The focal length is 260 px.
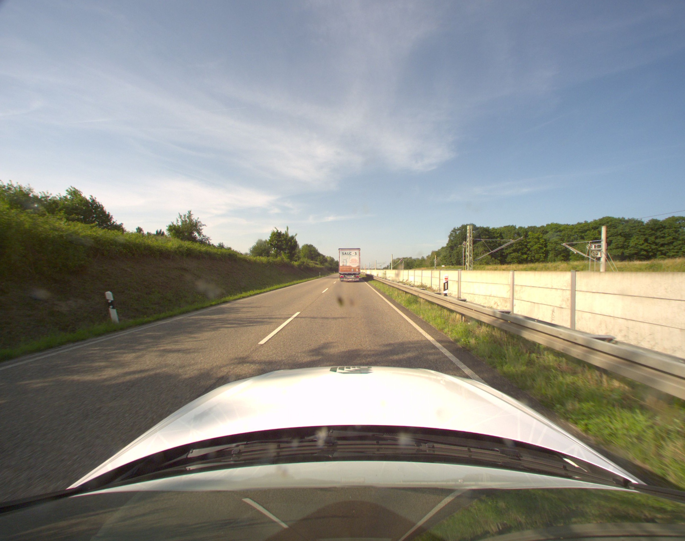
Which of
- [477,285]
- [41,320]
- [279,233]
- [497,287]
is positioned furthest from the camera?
[279,233]

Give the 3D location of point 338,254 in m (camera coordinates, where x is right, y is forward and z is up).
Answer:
(-1.03, 29.73, 1.64)

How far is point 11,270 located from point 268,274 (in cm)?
2332

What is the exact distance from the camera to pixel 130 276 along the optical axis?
12.2 metres

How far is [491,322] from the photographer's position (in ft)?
16.6

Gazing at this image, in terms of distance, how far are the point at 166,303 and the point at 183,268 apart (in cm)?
551

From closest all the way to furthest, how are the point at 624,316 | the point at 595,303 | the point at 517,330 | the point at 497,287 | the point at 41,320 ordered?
the point at 517,330
the point at 41,320
the point at 624,316
the point at 595,303
the point at 497,287

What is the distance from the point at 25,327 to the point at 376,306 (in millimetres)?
10387

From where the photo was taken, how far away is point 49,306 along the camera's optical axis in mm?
7797

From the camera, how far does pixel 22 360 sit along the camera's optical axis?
4.46 metres

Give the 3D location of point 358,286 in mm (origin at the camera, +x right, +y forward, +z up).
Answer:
(991, 23093, -1537)

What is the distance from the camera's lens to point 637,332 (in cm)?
1050

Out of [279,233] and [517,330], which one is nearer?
[517,330]

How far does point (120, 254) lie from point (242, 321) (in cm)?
1069

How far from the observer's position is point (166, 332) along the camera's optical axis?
251 inches

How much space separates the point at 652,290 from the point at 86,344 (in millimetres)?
17917

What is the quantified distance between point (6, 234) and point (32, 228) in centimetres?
115

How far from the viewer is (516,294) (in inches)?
713

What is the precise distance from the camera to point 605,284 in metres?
11.8

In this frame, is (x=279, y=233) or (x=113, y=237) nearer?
(x=113, y=237)

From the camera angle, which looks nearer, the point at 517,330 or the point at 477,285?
the point at 517,330

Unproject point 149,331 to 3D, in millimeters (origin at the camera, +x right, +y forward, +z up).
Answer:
(-5019, 6495, -1559)

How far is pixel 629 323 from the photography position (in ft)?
35.3
